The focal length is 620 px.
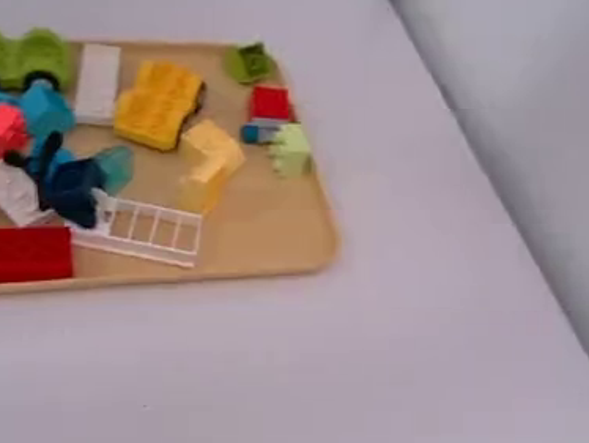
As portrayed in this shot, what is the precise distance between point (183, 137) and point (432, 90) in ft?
0.965

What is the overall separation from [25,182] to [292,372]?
0.238 metres

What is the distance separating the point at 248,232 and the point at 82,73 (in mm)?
210

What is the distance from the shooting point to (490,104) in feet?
2.091

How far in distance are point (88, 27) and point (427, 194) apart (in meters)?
0.361

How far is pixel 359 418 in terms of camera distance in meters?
0.410

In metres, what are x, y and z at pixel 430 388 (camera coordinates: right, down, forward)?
(0.096, 0.118, 0.439)

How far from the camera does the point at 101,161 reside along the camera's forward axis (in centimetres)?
45.3

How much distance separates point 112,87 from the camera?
53.4 centimetres

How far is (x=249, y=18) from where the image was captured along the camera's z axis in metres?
0.676

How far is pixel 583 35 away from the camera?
20.97 inches

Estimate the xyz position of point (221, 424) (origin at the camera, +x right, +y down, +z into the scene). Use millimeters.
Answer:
(-47, 129, 381)

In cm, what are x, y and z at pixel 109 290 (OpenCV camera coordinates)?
(-13.0, 4.9, 42.2)

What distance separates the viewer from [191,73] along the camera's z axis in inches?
21.63

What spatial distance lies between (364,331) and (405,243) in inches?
3.95

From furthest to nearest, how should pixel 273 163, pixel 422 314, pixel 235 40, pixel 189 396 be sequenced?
pixel 235 40 > pixel 273 163 > pixel 422 314 > pixel 189 396

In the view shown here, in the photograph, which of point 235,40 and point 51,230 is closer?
point 51,230

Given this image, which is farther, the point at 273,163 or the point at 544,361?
the point at 273,163

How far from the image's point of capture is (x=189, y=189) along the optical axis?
45.9cm

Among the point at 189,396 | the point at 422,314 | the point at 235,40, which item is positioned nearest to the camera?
the point at 189,396

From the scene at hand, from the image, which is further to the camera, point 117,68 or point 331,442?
point 117,68

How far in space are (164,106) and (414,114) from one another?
0.847 feet

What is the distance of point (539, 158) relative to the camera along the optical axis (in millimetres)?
578
